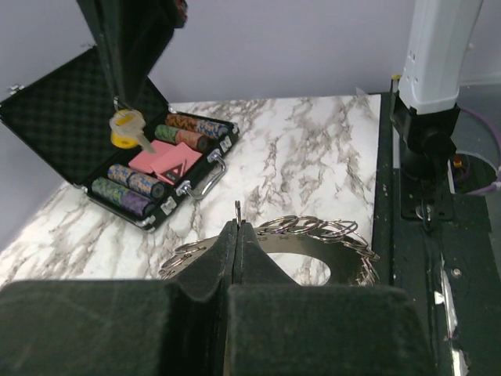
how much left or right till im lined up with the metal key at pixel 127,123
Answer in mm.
left by 93 mm
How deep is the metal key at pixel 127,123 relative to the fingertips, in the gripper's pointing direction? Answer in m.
0.116 m
